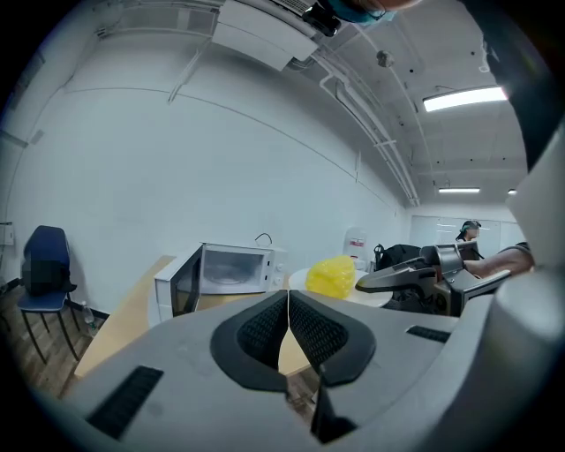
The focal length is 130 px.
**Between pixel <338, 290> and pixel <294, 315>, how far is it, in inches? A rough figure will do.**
The Euclidean distance from pixel <294, 315> to pixel <338, 290> measures 3 inches.

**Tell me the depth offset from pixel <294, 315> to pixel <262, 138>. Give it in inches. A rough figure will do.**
Along the optical axis, pixel <262, 138> is offset behind pixel <294, 315> by 41 inches.

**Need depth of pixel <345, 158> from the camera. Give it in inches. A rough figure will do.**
Looking through the camera, pixel <345, 158> is about 71 inches away.

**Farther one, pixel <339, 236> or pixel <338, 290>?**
When pixel <339, 236> and pixel <338, 290> are compared by camera distance, the farther is pixel <339, 236>.

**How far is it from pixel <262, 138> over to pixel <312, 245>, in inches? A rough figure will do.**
distance from pixel <262, 138> to pixel <312, 245> is roughly 50 inches

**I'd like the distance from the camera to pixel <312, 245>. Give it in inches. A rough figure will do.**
From the lens, pixel <312, 245> is about 60 inches away.

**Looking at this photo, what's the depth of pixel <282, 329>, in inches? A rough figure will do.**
Relative to the camera, pixel <282, 329> sits at a depth of 4 inches.

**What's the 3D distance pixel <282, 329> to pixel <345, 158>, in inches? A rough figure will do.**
Taking depth into account, pixel <282, 329> and pixel <345, 158> are 89 inches apart.

